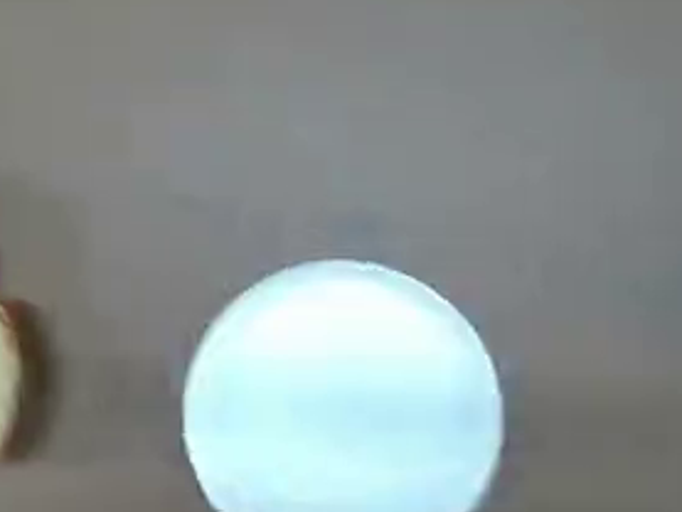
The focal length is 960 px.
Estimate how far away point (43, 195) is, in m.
0.592
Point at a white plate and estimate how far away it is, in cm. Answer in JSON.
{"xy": [343, 414], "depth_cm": 57.5}
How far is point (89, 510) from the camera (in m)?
0.611
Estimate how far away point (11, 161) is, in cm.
59.2
